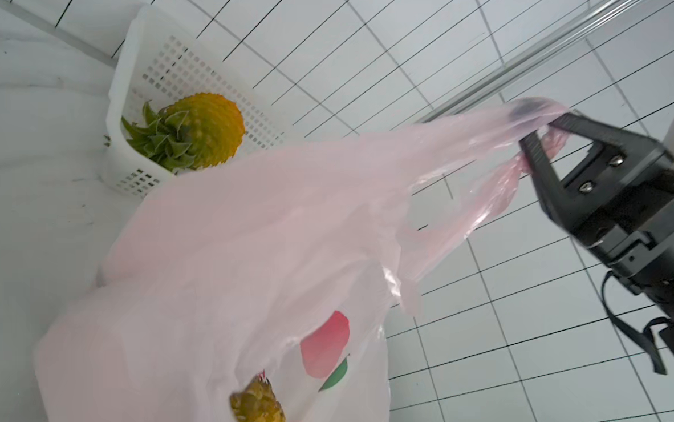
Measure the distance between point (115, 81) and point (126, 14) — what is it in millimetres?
189

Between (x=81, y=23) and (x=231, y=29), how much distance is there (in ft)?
0.691

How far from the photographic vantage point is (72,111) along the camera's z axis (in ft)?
1.540

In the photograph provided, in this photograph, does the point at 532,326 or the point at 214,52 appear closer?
the point at 214,52

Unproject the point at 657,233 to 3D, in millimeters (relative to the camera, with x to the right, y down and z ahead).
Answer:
(180, 13, 234)

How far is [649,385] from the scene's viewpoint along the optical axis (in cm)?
61.8

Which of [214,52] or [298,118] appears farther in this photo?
[298,118]

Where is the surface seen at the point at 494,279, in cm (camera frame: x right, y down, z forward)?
(30.7, 12.9, 78.0)

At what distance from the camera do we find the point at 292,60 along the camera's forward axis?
0.688m

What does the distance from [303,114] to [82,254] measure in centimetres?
51.2

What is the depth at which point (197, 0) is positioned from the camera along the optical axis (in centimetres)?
55.6

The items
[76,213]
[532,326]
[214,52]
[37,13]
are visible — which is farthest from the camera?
[532,326]

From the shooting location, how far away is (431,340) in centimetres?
81.5

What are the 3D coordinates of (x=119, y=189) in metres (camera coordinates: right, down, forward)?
(-0.277, -0.025, 0.467)

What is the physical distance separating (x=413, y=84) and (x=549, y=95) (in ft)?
0.859

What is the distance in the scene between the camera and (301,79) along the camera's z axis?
2.401ft

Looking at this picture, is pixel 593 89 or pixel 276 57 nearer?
pixel 276 57

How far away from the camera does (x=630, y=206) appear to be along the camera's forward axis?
24.9cm

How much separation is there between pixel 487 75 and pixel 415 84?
0.525 feet

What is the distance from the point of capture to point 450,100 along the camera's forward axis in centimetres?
89.2

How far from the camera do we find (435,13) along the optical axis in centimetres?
69.3

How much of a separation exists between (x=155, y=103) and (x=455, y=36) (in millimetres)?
540

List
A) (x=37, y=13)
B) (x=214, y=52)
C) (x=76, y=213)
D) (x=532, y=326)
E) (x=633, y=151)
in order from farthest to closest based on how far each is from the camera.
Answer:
(x=532, y=326) → (x=214, y=52) → (x=37, y=13) → (x=76, y=213) → (x=633, y=151)
